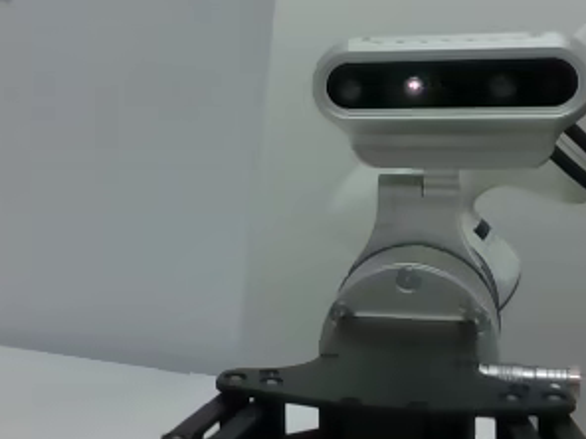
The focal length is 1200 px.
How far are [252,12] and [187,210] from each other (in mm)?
147

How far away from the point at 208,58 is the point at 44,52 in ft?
0.393

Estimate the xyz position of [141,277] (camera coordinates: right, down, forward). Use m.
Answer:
(-0.108, 0.042, 0.862)

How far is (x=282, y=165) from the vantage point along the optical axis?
200.8 centimetres

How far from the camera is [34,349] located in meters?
0.871

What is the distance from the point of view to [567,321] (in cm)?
217.2

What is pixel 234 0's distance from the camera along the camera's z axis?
842 mm

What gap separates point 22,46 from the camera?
853 millimetres

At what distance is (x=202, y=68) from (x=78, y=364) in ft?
0.745

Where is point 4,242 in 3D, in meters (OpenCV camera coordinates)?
(-0.210, 0.017, 0.866)

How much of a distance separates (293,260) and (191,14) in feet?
3.898

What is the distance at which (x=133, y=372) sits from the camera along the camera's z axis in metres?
0.837

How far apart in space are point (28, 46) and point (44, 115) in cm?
5.1

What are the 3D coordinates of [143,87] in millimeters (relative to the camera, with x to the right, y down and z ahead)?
(-106, -94, 851)

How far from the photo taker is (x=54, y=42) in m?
0.852

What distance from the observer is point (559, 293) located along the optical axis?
2.165 m

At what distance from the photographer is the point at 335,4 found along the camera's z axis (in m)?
2.091
